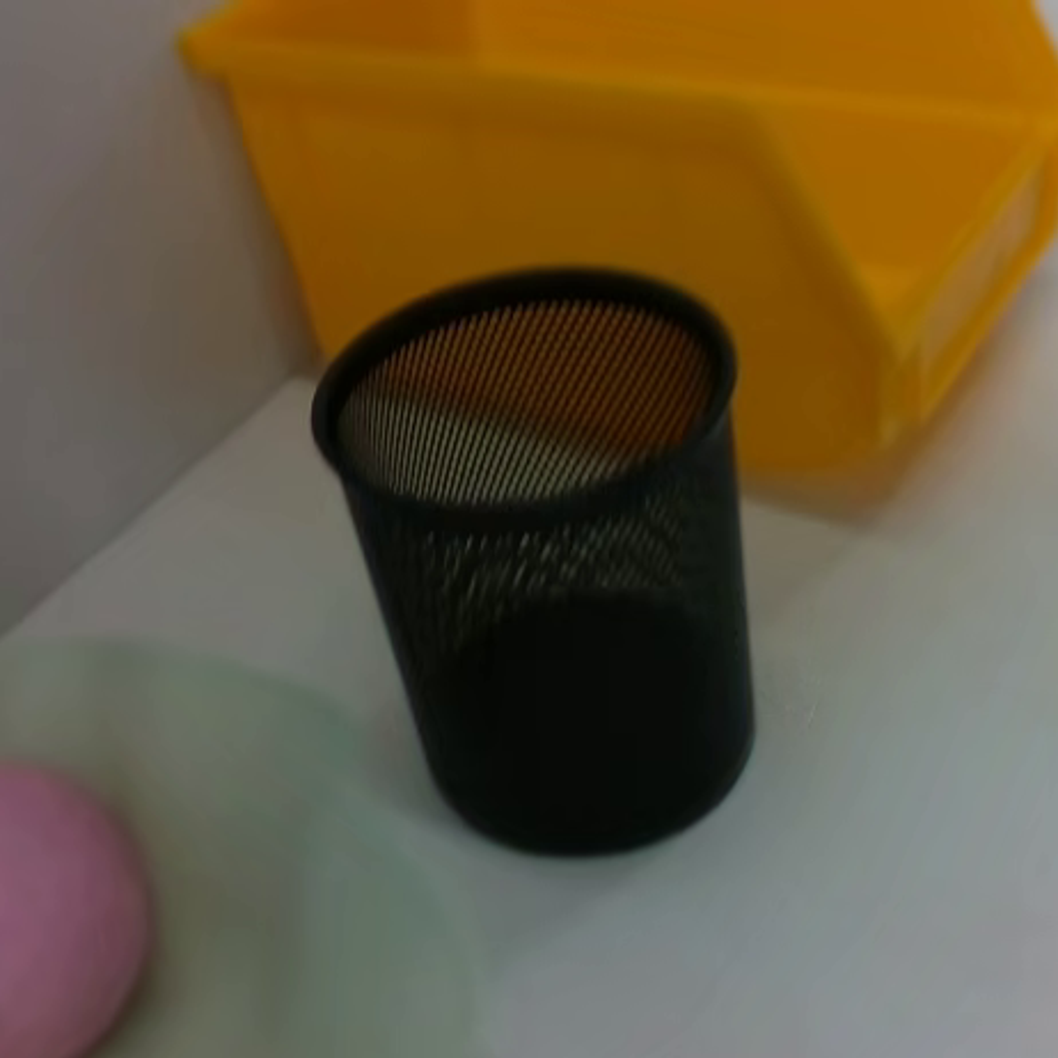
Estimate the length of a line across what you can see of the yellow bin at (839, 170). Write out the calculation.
True size ≈ 22.5 cm
Opposite edges: (287, 237), (1049, 237)
Size in the image = 1049 − 287 = 762 px
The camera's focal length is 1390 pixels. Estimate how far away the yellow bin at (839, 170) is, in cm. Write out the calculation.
Distance from the camera = focal length × true size / size in the image = 1390 × 22.5 / 762 = 41.0 cm
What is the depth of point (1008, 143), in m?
0.406
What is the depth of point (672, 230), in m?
0.343
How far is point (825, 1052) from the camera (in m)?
0.262
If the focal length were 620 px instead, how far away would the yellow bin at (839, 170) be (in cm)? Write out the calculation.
Distance from the camera = focal length × true size / size in the image = 620 × 22.5 / 762 = 18.3 cm
